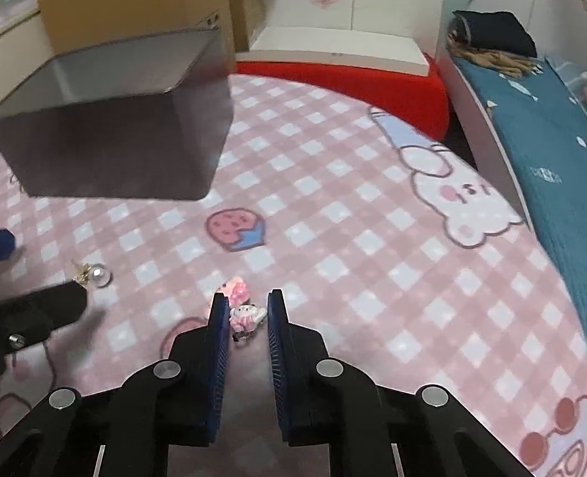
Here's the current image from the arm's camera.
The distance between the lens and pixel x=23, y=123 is 135mm.
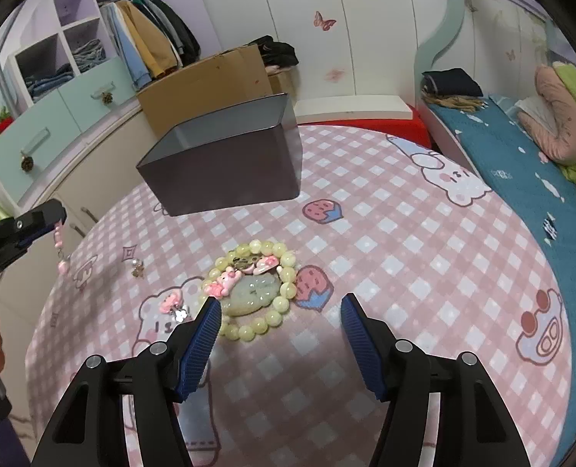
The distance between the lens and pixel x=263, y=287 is 144mm.
